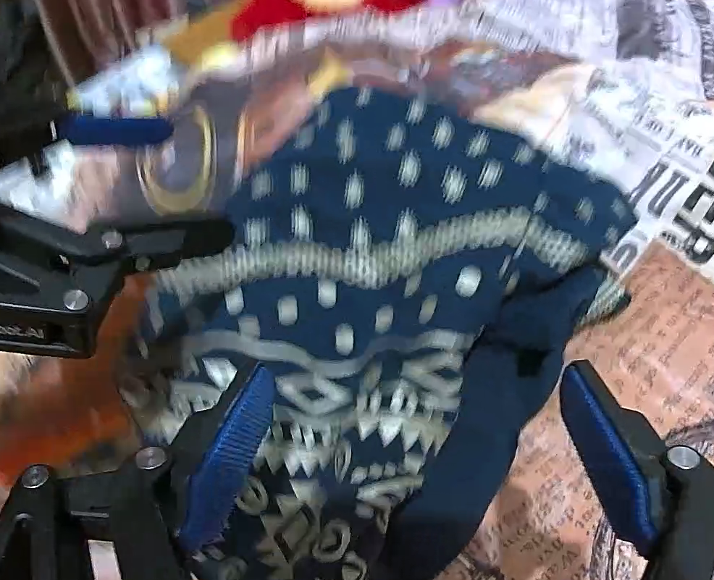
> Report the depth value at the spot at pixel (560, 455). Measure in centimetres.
18.8 centimeters.
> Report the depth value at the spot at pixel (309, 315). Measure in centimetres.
18.0 centimeters.
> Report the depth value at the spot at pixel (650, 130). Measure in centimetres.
27.4 centimeters.
